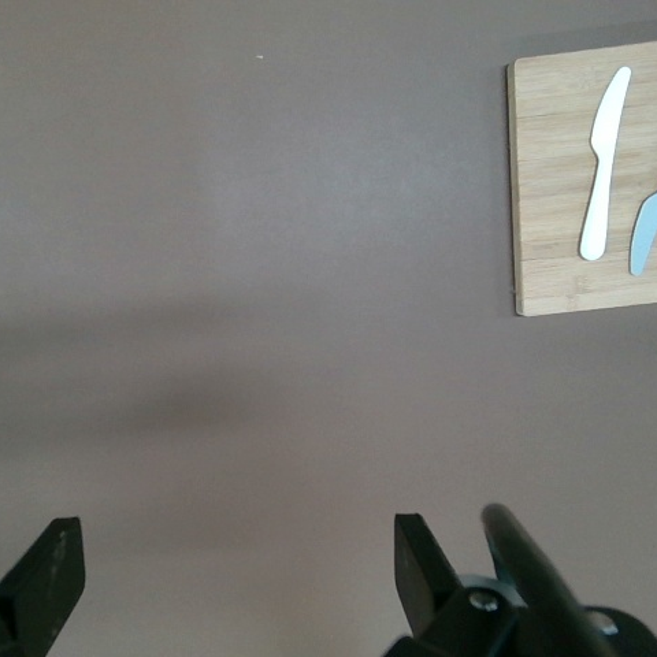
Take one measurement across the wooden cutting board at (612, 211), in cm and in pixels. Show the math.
True size ≈ 23.6 cm
Endpoints: (607, 48), (615, 305)
Size in pixels = √((615 − 607)² + (305 − 48)²) = 257 px
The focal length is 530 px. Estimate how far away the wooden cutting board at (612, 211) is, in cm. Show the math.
Depth = focal length × true size / size in pixels = 530 × 23.6 / 257 = 48.7 cm
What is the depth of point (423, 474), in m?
0.559
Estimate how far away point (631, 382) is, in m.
0.542
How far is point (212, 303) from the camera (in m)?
0.528
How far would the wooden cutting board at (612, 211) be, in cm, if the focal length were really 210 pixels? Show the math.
Depth = focal length × true size / size in pixels = 210 × 23.6 / 257 = 19.3 cm
